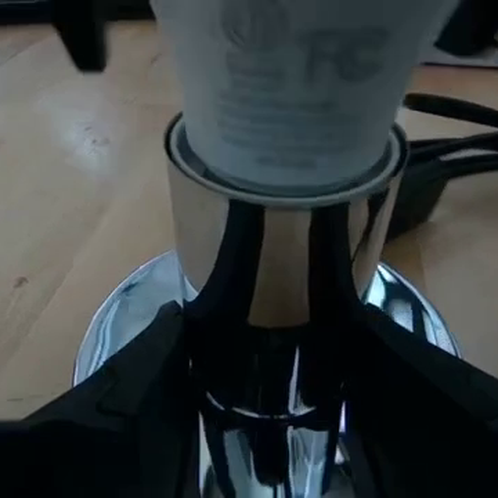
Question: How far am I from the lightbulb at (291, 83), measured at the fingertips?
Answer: 6.7 centimeters

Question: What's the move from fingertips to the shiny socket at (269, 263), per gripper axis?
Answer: left by 0.4 centimeters, up by 2.8 centimeters, back by 2.8 centimeters

